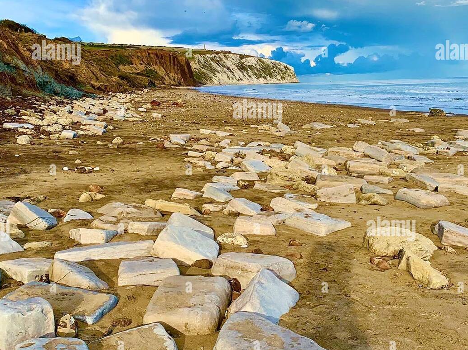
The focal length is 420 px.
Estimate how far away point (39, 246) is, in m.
3.932
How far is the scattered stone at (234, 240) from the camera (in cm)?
416.4
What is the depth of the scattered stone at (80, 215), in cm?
466.8
